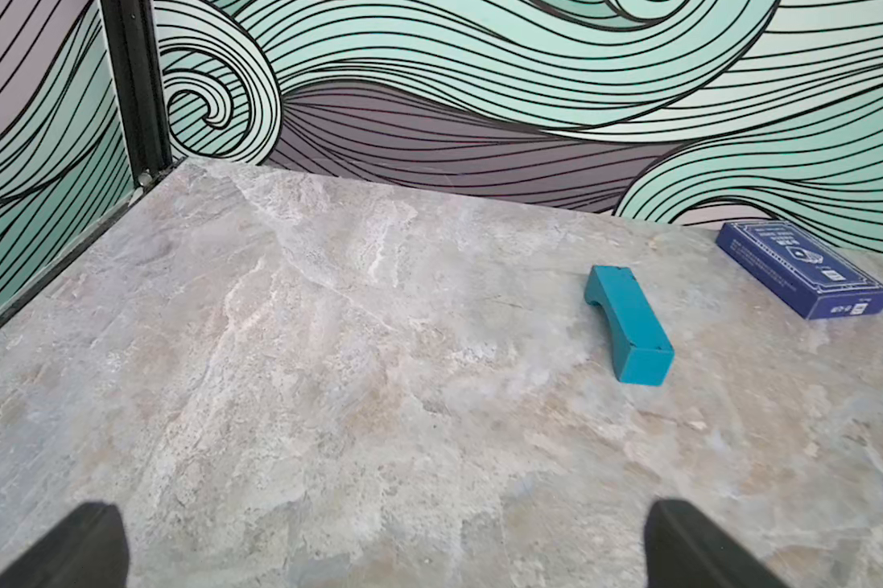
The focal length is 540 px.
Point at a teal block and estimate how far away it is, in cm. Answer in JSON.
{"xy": [641, 347], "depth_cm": 29.4}
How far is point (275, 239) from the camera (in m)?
0.40
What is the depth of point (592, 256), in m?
0.41
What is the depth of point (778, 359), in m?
0.33
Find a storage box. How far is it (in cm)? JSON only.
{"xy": [823, 286], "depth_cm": 35.9}
